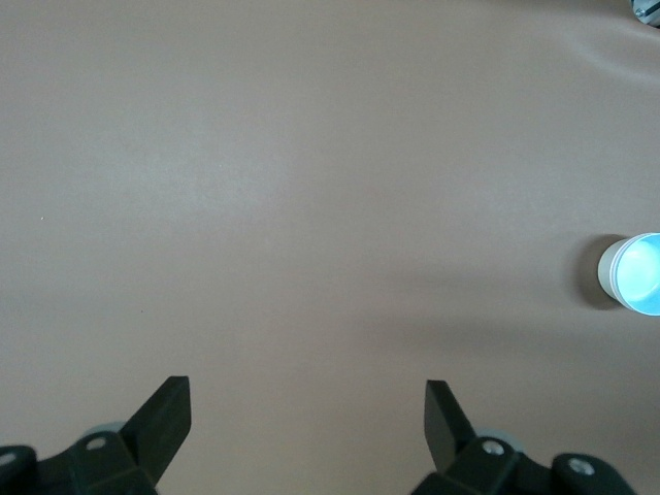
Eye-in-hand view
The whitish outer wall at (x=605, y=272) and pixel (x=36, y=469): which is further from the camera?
the whitish outer wall at (x=605, y=272)

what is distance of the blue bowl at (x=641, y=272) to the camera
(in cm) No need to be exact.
about 61 centimeters

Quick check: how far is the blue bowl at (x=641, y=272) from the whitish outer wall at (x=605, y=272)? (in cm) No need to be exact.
about 6 centimeters

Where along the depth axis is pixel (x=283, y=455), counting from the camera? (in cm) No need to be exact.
about 63 centimeters

